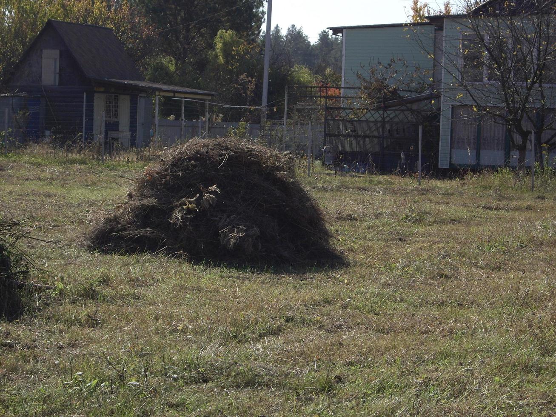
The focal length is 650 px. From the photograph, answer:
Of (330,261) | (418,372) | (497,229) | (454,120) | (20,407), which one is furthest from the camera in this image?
(454,120)

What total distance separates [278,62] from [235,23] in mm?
6255

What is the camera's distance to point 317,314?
19.0ft

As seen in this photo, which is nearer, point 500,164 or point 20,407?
point 20,407

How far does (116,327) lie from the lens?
515cm

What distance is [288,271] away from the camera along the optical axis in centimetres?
771

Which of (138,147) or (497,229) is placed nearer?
(497,229)

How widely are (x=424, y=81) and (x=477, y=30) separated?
9002mm

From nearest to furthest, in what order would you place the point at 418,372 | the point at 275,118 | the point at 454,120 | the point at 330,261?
the point at 418,372
the point at 330,261
the point at 454,120
the point at 275,118

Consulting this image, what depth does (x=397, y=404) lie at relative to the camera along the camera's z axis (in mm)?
3945

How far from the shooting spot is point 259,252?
26.3 feet

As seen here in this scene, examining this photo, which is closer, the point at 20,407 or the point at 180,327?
the point at 20,407

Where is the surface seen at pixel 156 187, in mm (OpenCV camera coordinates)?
(-1623, -282, 8695)

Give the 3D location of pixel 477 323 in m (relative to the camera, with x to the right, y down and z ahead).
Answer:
(1.73, 1.00, 5.64)

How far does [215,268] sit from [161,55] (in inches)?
1752

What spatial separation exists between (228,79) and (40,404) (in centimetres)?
3910

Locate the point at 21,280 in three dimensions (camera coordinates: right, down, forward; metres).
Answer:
(-2.28, 0.64, 5.79)

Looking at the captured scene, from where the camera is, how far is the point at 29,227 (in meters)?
9.23

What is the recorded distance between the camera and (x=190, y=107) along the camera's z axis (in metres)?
35.8

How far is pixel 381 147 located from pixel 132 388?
2019cm

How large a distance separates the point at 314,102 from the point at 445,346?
29214 millimetres

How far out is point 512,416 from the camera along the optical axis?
3.89 metres

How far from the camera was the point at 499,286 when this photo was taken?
6984 millimetres
